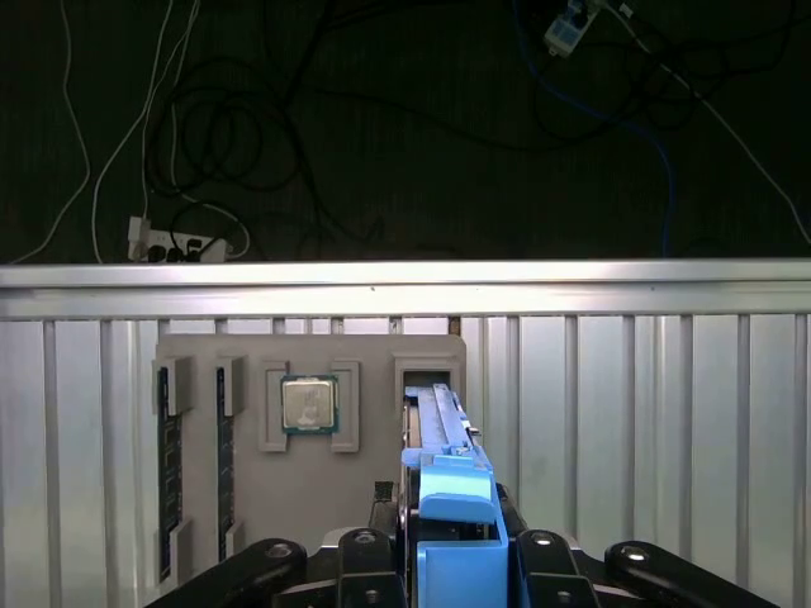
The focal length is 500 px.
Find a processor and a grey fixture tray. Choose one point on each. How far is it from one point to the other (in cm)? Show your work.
Processor: at (307, 405), depth ~ 32.2 cm
Grey fixture tray: at (368, 468), depth ~ 33.4 cm
Difference across the image ~ 5.8 cm
Depth difference = 33.4 - 32.2 = 1.2 cm
Total distance = sqrt(difference across the image**2 + depth difference**2) = sqrt(5.8**2 + 1.2**2) = 5.9 cm
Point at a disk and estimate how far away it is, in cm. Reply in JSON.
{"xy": [451, 487], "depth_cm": 12.3}
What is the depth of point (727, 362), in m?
0.34
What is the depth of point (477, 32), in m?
1.16
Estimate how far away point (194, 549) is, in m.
0.33
